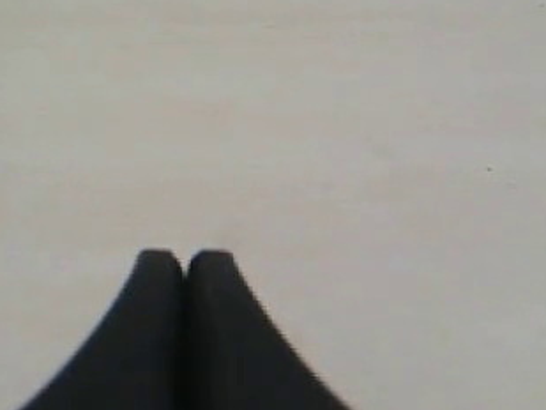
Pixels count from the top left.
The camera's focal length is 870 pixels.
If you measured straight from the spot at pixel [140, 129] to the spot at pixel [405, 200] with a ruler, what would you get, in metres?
Close to 0.128 metres.
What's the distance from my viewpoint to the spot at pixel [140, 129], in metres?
Its depth is about 0.419 metres.
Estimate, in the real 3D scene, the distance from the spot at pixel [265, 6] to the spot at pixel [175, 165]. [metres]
It comes to 0.162 metres.
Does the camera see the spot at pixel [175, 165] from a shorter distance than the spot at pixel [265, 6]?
Yes.
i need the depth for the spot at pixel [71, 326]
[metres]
0.327 metres, roughly.
